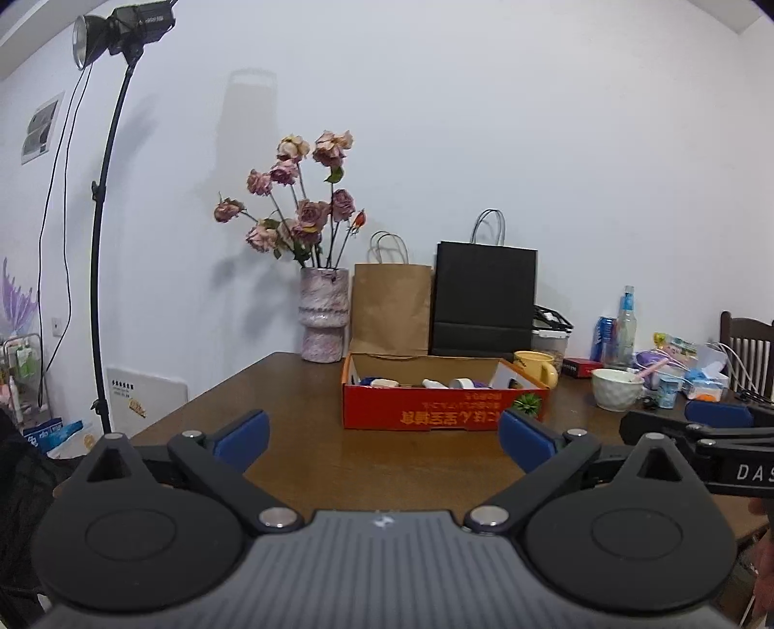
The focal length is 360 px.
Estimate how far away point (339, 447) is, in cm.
45.2
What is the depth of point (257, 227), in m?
0.764
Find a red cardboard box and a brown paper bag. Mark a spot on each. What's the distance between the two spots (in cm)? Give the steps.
Red cardboard box: at (412, 407), depth ≈ 51.0 cm
Brown paper bag: at (391, 295), depth ≈ 91.3 cm
Difference in the image plane ≈ 19.1 cm
Depth difference = 91.3 - 51.0 = 40.3 cm
Distance = √(difference in the image plane² + depth difference²) = √(19.1² + 40.3²) = 44.6 cm
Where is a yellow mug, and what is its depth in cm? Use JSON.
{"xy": [538, 363], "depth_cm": 72.1}
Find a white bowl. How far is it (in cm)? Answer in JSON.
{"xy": [617, 389], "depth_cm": 58.4}
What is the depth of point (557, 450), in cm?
9.2
